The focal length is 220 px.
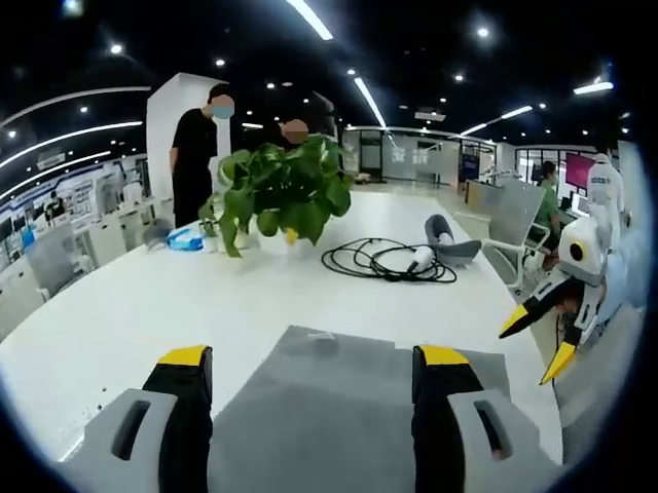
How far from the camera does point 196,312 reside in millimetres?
338

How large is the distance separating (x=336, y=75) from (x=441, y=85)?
2.18m

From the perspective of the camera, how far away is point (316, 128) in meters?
1.69

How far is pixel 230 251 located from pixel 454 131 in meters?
6.95

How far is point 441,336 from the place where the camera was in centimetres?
27.6

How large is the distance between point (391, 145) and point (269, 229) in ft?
20.25

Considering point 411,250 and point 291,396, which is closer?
point 291,396

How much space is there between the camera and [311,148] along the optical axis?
0.48 metres

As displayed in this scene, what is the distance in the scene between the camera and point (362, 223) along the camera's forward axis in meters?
0.81

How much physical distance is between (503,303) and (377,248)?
367 mm

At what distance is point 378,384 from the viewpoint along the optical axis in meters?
0.21

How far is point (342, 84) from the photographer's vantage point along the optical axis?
3528mm

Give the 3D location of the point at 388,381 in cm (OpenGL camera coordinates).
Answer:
(8.0, -15.8, -21.8)

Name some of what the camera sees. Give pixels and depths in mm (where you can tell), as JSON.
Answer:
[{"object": "coiled black cable", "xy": [386, 262]}, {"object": "towel", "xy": [329, 411], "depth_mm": 186}, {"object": "potted plant", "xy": [278, 190], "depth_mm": 450}]

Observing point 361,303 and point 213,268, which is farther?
point 213,268

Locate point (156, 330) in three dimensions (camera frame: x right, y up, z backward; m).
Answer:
(-0.286, -0.140, -0.279)

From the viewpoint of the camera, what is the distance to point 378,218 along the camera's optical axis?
2.872ft

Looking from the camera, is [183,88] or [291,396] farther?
[183,88]
